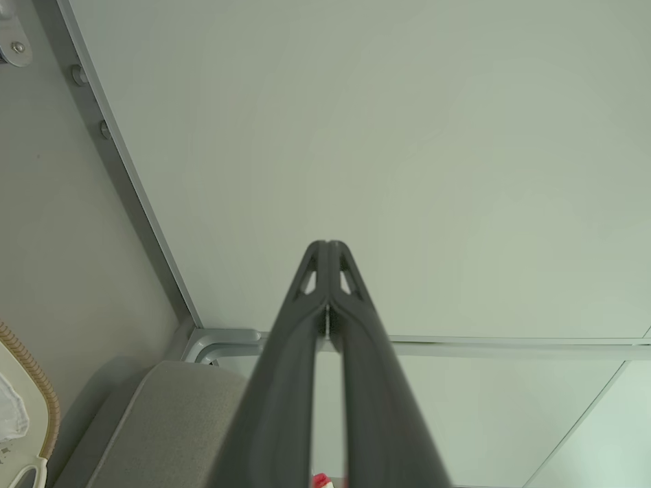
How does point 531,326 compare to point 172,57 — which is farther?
point 531,326

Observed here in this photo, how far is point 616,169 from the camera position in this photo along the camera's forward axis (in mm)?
540

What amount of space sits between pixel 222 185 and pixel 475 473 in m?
1.456

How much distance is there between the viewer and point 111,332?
0.672 meters

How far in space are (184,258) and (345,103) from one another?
1.617 feet

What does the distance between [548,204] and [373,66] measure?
39.1 cm

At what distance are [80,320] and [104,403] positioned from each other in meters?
0.171

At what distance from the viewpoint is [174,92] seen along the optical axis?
0.530m

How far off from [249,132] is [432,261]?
0.444m

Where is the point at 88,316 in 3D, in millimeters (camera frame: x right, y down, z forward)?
(-444, 137, 613)

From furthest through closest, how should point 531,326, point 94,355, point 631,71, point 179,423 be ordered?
point 531,326
point 94,355
point 179,423
point 631,71

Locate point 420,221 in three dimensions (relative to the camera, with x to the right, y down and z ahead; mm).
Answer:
(184, -44, 644)

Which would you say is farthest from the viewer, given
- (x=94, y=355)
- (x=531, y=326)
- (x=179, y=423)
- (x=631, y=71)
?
(x=531, y=326)

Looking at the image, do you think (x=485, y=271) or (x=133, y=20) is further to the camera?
(x=485, y=271)

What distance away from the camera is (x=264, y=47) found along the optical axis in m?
0.482

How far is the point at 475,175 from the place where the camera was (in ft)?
1.884

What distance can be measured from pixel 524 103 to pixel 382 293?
459 millimetres

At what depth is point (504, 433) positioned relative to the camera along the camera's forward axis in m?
1.114

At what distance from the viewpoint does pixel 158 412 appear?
0.575 meters

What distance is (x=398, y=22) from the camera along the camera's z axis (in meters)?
0.448

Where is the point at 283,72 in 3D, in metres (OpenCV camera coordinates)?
(-0.063, -0.265, 0.501)

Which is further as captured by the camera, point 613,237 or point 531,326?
point 531,326

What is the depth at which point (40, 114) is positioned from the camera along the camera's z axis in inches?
19.83
